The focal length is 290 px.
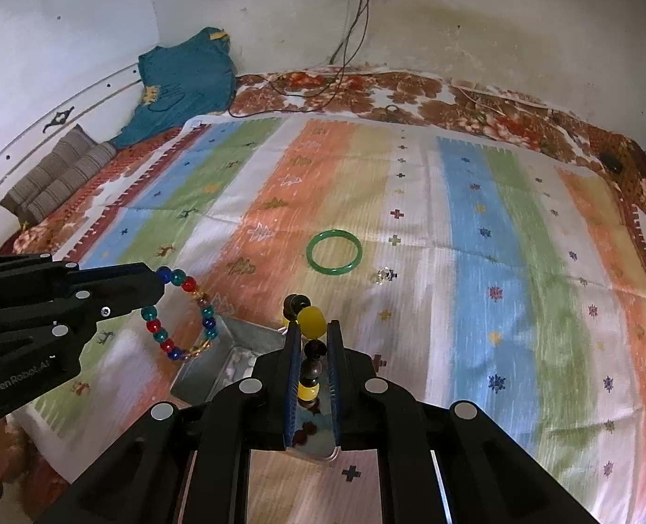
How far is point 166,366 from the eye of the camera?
26.9cm

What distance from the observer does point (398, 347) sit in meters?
0.282

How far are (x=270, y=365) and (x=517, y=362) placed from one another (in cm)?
30.0

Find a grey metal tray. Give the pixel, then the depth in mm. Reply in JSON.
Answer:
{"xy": [214, 359], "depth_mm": 251}

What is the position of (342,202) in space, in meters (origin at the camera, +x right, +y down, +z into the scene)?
(0.031, -0.094, 0.445)

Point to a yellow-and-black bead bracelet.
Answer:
(310, 320)

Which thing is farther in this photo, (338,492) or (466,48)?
(466,48)

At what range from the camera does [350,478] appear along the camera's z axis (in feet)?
0.637

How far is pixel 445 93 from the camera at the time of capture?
71.3 centimetres

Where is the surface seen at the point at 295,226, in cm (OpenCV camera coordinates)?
(-4.0, -5.2, 41.5)

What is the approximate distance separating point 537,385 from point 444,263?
19.7 cm

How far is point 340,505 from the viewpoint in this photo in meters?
0.175

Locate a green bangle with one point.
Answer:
(334, 252)

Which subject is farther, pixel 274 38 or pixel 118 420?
pixel 274 38

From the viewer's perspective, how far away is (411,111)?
0.692 m

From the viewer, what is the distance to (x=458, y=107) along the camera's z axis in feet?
2.243

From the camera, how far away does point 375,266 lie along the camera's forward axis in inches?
14.05

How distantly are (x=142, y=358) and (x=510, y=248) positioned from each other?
20.31 inches

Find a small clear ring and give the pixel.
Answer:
(382,275)

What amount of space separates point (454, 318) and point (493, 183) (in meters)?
0.337

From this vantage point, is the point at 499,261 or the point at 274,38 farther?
the point at 274,38
